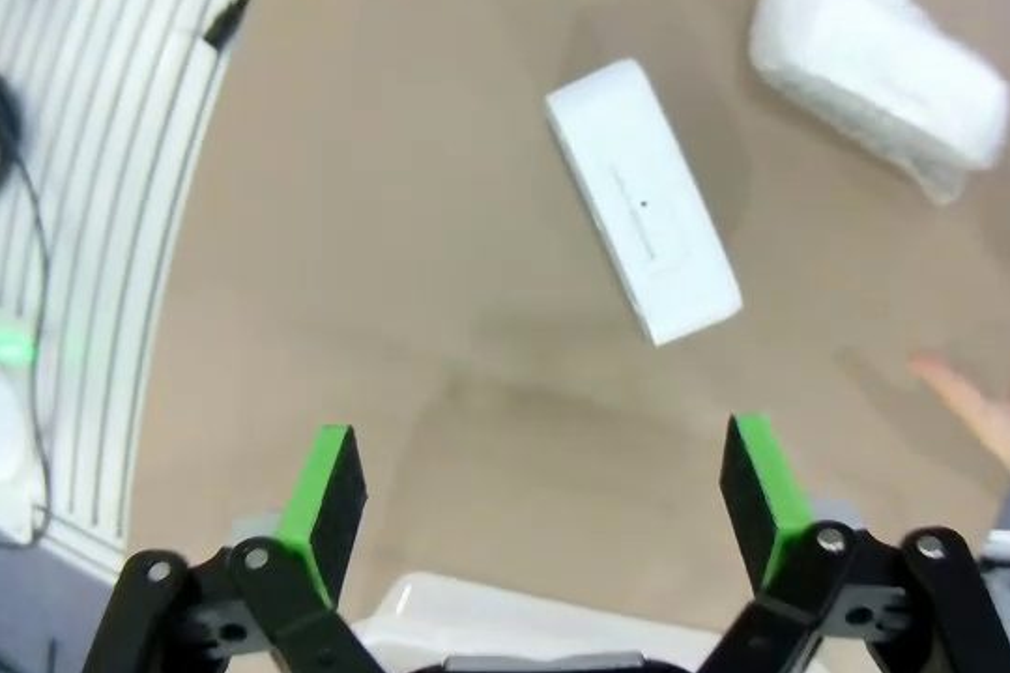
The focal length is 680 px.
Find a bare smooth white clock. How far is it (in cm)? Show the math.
Pixel: (642, 197)
Edge pixels: (588, 75), (702, 329)
Size in pixels = √((702 - 588)² + (329 - 75)²) = 278 px
Actual size ≈ 13.3 cm
Depth = focal length × actual size / size in pixels = 680 × 13.3 / 278 = 32.5 cm
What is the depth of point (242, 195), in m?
0.384
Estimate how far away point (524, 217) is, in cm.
38.5
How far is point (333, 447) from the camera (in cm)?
12.5
